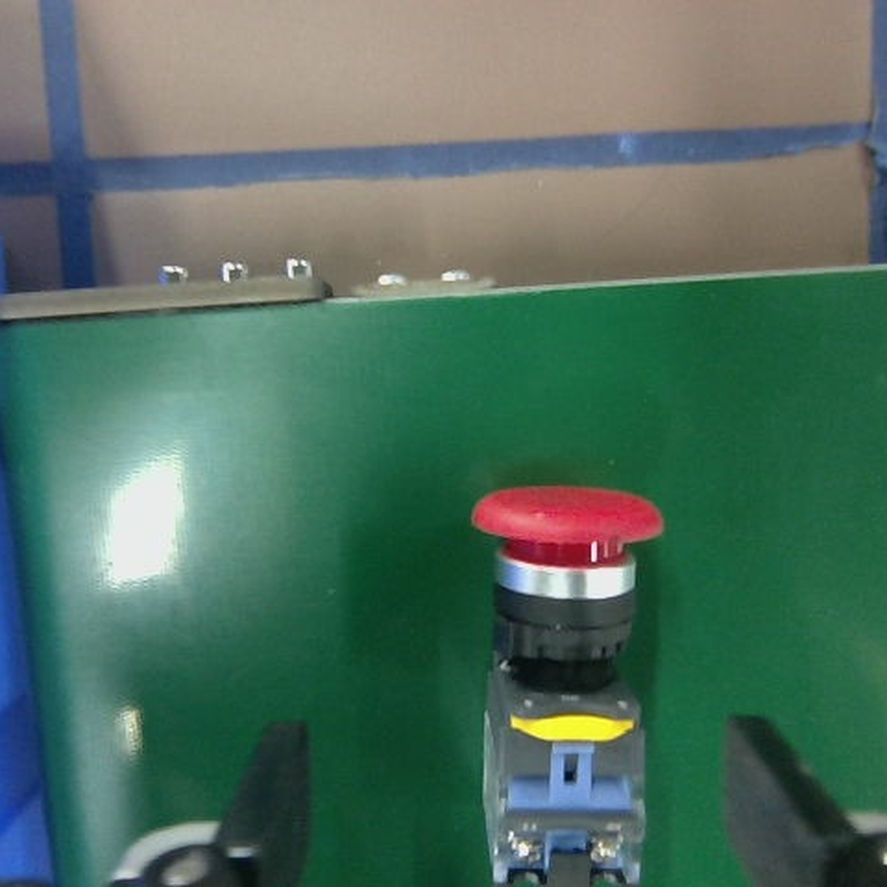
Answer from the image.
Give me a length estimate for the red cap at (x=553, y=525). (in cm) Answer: 4.2 cm
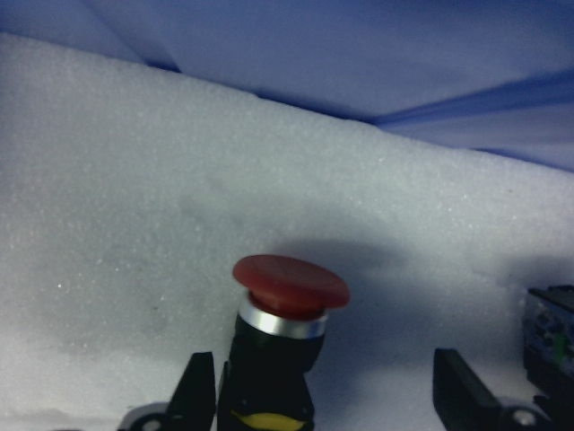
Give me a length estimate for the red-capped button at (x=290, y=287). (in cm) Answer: 3.9 cm
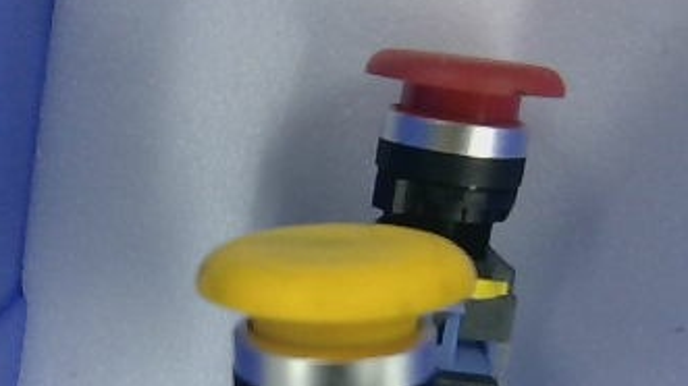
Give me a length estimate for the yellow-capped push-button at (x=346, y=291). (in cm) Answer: 4.1 cm
